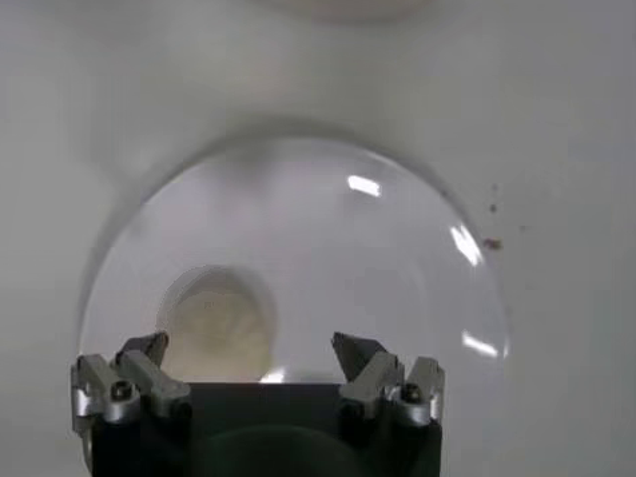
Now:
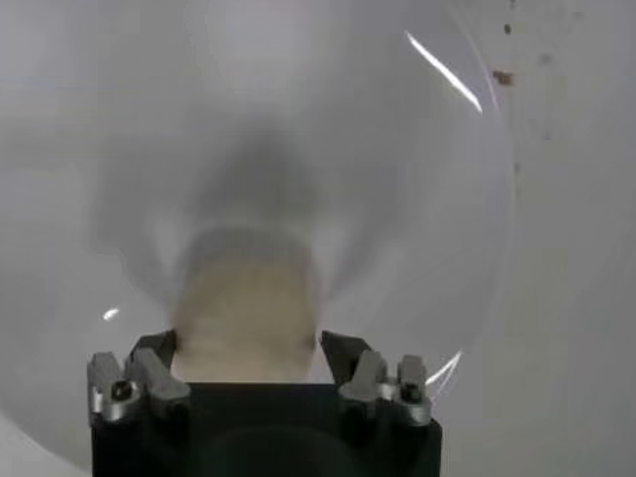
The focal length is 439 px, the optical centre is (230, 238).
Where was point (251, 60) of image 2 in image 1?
[310, 246]
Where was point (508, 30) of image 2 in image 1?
[494, 209]
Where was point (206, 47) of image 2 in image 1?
[277, 239]
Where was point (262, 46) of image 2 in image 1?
[317, 235]
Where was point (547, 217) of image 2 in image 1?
[536, 345]
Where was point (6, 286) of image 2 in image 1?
hidden
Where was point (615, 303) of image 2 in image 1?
[596, 411]
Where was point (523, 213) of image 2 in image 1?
[517, 343]
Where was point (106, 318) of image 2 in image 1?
hidden
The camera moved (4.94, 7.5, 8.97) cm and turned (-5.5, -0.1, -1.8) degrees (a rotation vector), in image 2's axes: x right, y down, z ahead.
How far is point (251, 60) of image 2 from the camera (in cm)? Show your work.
Same point in image 1: (310, 246)
Lens distortion: small
Without the rotation = (310, 246) rotated by (5.5, 0.1, 1.8) degrees = (311, 206)
Disparity in y = 206 − 60 = 146 px
Pixels from centre = 206 − 238 = -32 px
Depth = (focal length × move down − pixels from centre × move ahead) ÷ disparity = (439 × 7.5 − (-32) × 8.97) ÷ 146 = (3292.5 − (-287.04)) ÷ 146 = 3579.54 ÷ 146 = 24.5 cm
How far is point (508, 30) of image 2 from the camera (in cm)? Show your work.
Same point in image 1: (494, 209)
Lens distortion: small
Without the rotation = (494, 209) rotated by (5.5, 0.1, 1.8) degrees = (499, 175)
Disparity in y = 175 − 30 = 145 px
Pixels from centre = 175 − 238 = -63 px
Depth = (focal length × move down − pixels from centre × move ahead) ÷ disparity = (439 × 7.5 − (-63) × 8.97) ÷ 145 = (3292.5 − (-565.11)) ÷ 145 = 3857.61 ÷ 145 = 26.6 cm
